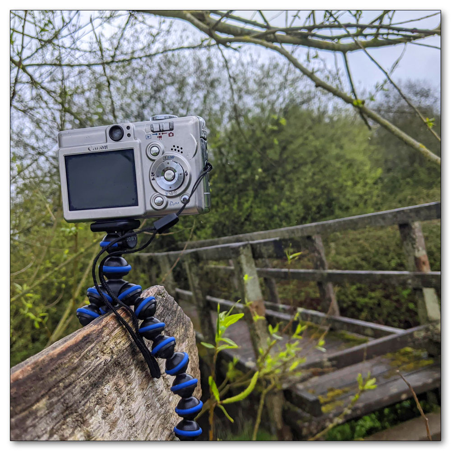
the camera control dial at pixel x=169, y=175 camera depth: 13.0 in
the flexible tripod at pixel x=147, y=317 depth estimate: 13.2 in
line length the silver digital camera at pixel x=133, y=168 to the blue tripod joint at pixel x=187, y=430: 6.3 in
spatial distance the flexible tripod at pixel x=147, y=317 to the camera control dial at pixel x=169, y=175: 3.3 in
